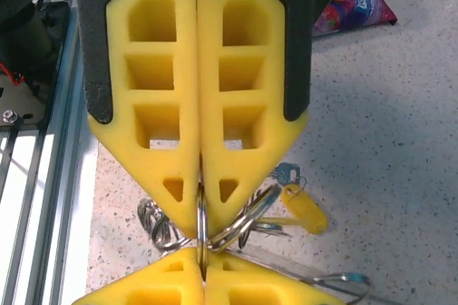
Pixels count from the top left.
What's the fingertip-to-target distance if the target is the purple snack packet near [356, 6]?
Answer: I estimate 420 mm.
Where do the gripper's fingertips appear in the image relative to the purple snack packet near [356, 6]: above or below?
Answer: In the image, the gripper's fingertips are below the purple snack packet near [356, 6].
